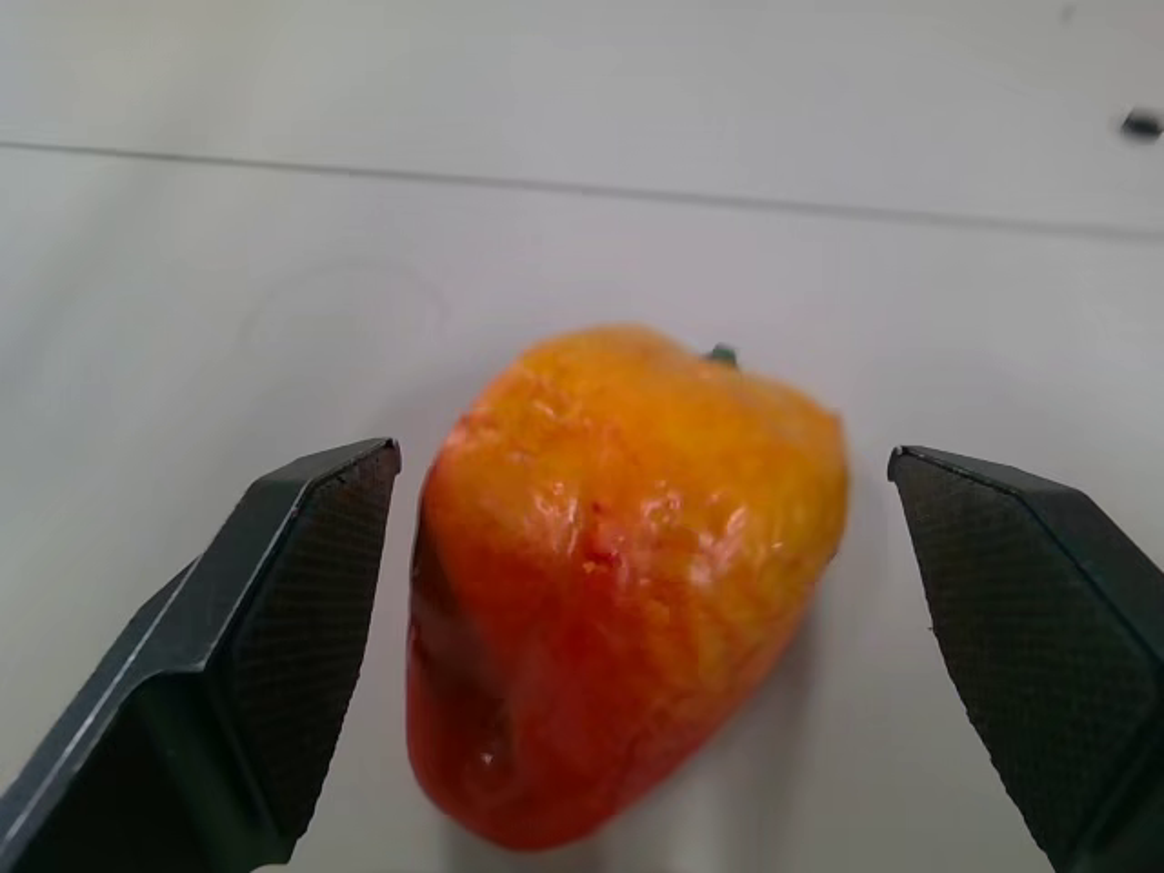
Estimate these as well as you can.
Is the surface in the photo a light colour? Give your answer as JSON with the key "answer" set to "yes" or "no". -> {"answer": "yes"}
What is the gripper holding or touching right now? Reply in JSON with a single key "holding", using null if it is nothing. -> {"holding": null}
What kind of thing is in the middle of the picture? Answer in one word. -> fruit
Estimate the camera's range to the red-orange-yellow fruit at (628, 582). No need to be exact. Use a full sentence. -> The distance between the lens and the red-orange-yellow fruit at (628, 582) is 0.08 meters.
How much length does the red-orange-yellow fruit at (628, 582) have? No need to be exact. Use a full sentence. -> The physical length of the red-orange-yellow fruit at (628, 582) comes to roughly 0.07 meters.
